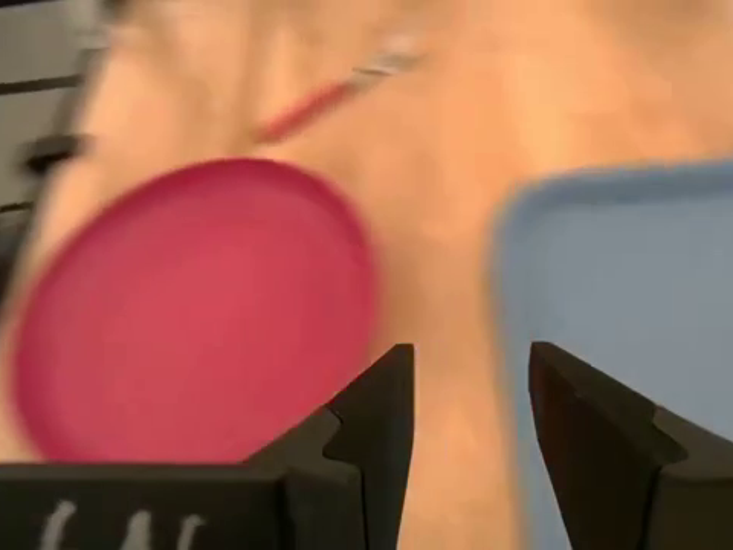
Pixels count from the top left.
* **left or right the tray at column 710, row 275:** right
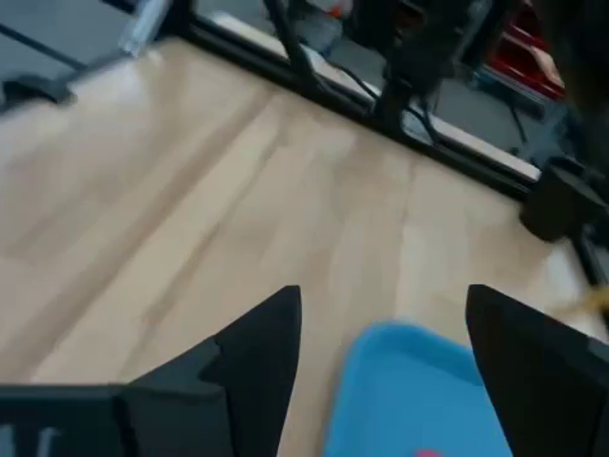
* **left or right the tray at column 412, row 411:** right
